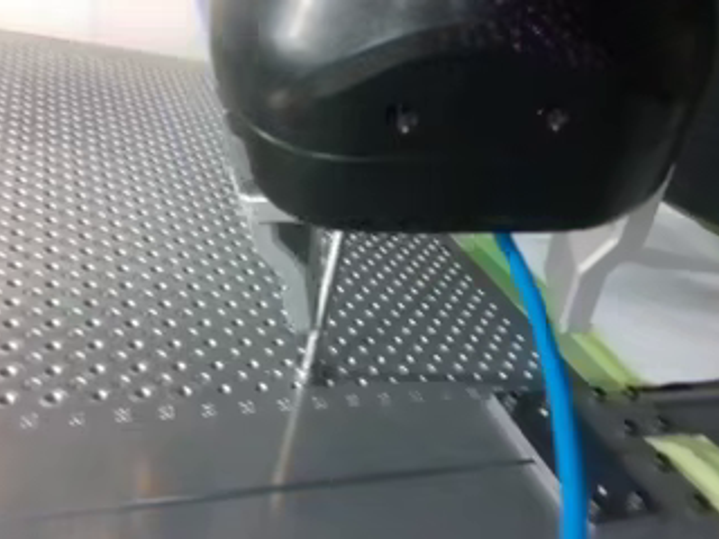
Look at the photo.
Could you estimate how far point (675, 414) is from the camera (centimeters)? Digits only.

44.5

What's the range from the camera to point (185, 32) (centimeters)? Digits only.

90.8

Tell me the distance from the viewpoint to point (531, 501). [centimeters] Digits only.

34.1

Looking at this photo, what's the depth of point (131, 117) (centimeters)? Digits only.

67.1

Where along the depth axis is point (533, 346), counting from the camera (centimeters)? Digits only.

47.7

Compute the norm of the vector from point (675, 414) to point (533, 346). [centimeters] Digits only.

10.1

